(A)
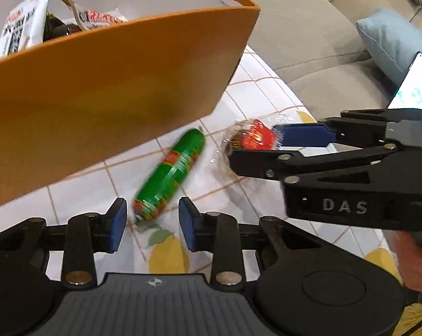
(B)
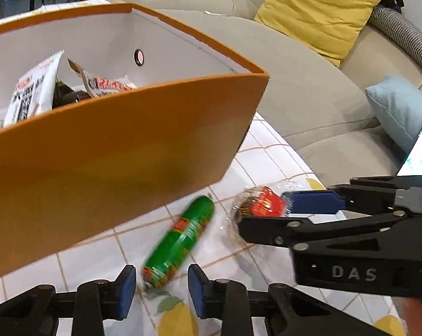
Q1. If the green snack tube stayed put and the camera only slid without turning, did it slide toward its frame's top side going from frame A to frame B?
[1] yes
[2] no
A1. 1

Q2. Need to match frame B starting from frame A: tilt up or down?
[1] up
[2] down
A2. 1

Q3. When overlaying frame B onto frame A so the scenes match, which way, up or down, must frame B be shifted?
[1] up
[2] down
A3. 1

